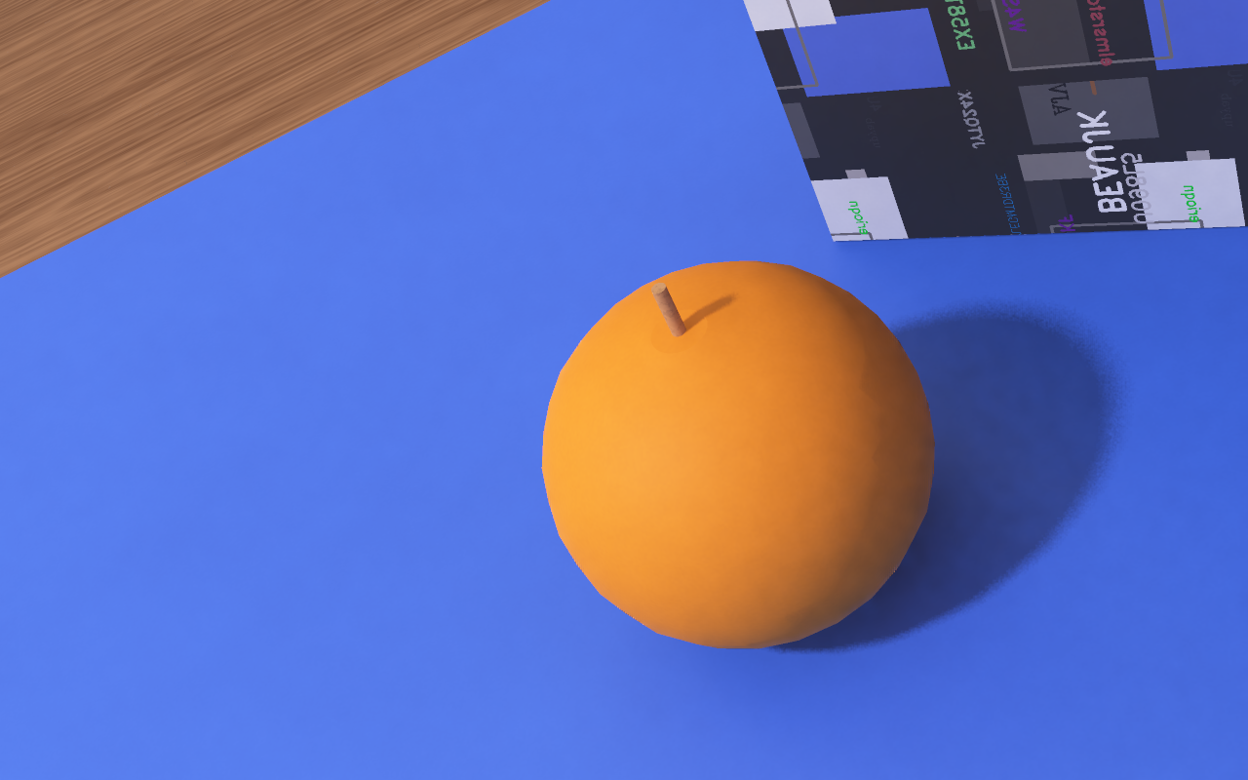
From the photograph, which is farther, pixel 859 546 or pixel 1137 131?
pixel 1137 131

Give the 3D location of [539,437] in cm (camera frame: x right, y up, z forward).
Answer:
(-1.8, -1.0, 38.5)

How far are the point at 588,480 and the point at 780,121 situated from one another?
16.1 centimetres

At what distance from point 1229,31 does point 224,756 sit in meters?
0.23

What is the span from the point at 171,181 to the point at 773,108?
1496 millimetres

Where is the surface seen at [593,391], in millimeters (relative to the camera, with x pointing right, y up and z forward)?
(-5, 0, 299)

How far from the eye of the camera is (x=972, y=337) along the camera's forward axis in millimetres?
360

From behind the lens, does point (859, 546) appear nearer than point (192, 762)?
Yes

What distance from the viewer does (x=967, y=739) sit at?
299mm

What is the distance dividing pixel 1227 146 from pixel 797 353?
107 mm

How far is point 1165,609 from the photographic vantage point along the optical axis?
0.993ft

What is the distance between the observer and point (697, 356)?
0.955ft

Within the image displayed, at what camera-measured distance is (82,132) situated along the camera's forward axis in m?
1.97

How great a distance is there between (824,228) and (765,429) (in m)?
0.12

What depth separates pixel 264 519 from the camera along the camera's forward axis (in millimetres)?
398

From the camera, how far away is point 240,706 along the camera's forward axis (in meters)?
0.36

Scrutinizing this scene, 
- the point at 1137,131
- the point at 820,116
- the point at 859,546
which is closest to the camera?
the point at 859,546

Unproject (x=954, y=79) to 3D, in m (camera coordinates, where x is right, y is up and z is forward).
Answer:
(0.064, 0.060, 0.348)

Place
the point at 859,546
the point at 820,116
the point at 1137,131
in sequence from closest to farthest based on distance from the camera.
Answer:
1. the point at 859,546
2. the point at 1137,131
3. the point at 820,116

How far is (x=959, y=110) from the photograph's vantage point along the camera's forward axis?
0.35m

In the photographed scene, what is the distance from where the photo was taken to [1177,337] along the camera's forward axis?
34.1cm

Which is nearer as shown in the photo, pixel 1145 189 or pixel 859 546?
pixel 859 546

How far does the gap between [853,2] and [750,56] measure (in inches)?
4.38
